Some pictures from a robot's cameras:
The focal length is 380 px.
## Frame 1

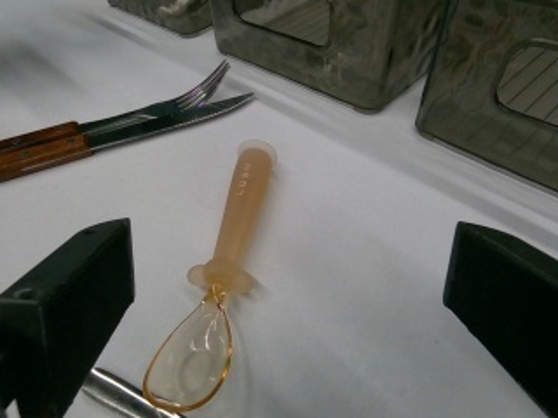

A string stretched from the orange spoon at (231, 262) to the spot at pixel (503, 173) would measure 14.0cm.
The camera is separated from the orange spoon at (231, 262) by 15.8cm.
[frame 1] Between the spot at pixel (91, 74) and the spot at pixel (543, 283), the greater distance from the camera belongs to the spot at pixel (91, 74).
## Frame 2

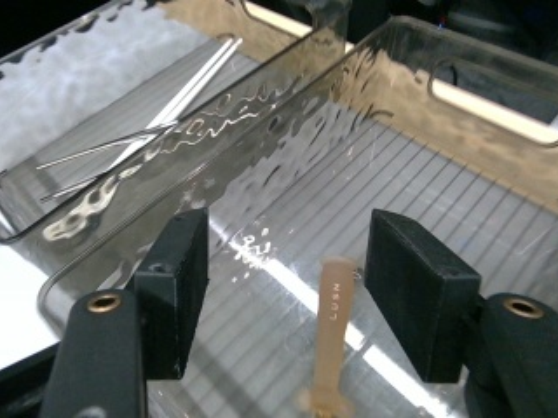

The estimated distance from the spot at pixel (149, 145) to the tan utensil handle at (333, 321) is 13.6cm.
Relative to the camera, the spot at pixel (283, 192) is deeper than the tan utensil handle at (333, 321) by 5.4cm.
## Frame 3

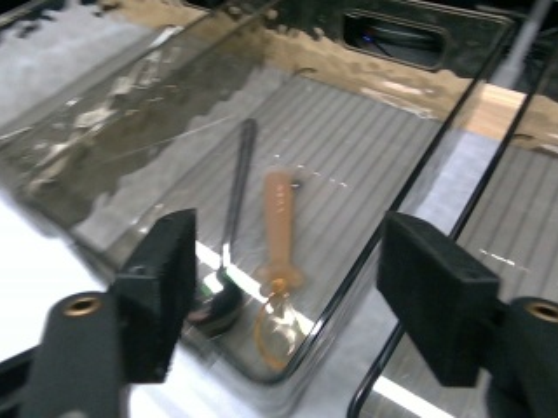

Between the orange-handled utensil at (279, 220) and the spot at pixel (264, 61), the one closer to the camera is the orange-handled utensil at (279, 220).
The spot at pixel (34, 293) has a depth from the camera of 22.0cm.
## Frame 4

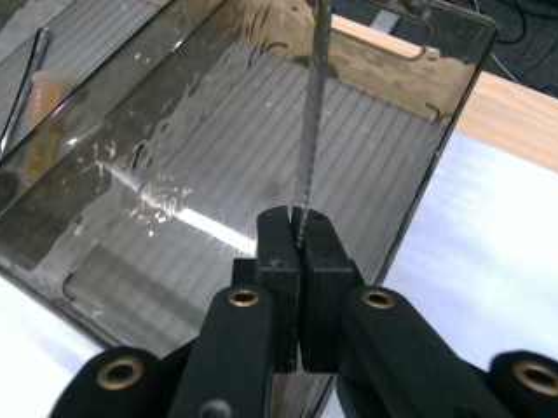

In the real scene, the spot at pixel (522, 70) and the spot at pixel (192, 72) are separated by 137.1cm, point to point.
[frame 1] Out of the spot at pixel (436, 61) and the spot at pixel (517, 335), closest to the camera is the spot at pixel (517, 335).
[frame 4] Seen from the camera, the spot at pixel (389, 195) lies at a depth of 26.1cm.
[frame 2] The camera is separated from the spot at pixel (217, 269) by 23.3cm.
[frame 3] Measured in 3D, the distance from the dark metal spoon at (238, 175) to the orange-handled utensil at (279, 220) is 5.2cm.
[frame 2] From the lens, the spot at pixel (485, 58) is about 22.7cm away.
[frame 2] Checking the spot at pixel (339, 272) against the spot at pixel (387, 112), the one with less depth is the spot at pixel (339, 272).
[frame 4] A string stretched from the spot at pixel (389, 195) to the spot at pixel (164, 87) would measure 16.0cm.
